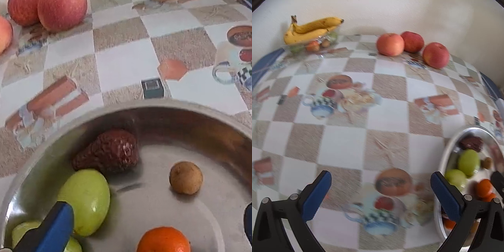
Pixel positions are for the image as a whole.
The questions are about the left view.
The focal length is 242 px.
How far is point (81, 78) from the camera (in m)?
0.24
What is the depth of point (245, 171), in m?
0.17
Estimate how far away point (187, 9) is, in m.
0.29
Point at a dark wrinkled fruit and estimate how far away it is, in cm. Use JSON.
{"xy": [108, 151], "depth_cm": 17.3}
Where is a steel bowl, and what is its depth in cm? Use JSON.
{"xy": [231, 164], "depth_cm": 18.1}
